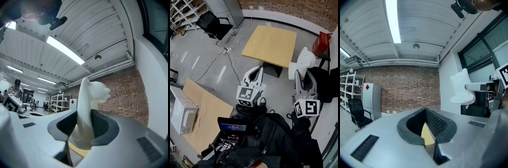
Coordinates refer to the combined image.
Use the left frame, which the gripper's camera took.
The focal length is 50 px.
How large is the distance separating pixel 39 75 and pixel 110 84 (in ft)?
12.963

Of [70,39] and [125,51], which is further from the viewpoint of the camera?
[125,51]

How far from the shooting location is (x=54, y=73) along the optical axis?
2.472m

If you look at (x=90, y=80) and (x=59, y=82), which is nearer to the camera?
(x=90, y=80)

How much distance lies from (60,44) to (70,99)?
84.12 inches

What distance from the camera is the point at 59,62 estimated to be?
1.795 m

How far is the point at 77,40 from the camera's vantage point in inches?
42.89

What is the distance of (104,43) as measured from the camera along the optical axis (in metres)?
1.145

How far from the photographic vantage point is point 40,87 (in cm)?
402.3

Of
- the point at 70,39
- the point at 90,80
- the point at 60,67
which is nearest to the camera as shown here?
the point at 70,39

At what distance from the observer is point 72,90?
133.00 inches

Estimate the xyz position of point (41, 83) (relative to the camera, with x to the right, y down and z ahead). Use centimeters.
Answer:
(-346.0, -5.3, 329.3)

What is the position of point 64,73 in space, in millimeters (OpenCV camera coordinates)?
(-1072, -578, 2551)

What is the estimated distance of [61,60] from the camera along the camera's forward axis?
5.627 feet

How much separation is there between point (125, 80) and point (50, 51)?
2.764 metres

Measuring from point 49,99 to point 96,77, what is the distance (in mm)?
5758

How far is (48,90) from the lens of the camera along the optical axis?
454.2cm
